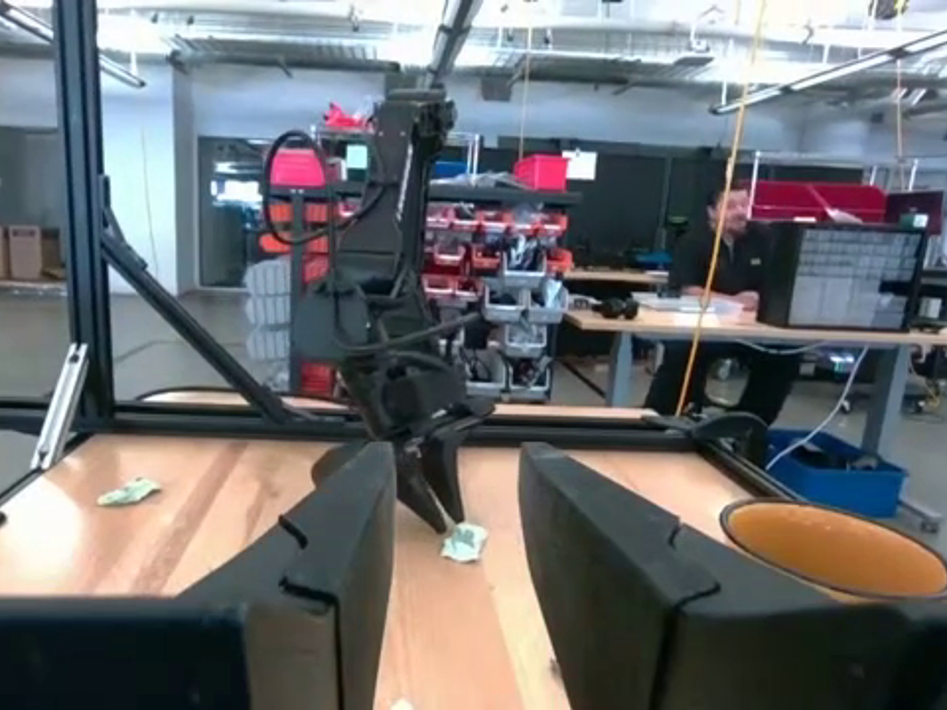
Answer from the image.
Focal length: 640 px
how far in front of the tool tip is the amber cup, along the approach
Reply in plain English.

Around 21.7 centimeters to go.

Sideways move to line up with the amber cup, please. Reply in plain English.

Close to 25.2 centimeters to the right.

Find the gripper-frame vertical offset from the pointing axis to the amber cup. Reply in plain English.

Go 18.2 centimeters down.

